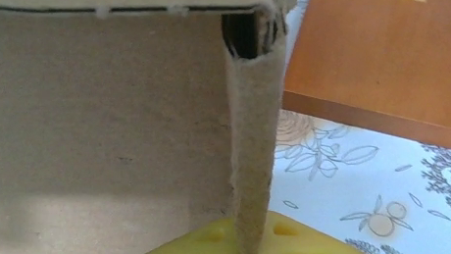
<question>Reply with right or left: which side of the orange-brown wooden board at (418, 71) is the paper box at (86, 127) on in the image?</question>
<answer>left</answer>
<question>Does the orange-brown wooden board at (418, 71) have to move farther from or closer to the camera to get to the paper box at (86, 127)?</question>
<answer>closer</answer>
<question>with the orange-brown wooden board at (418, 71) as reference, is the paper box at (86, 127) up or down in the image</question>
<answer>down</answer>
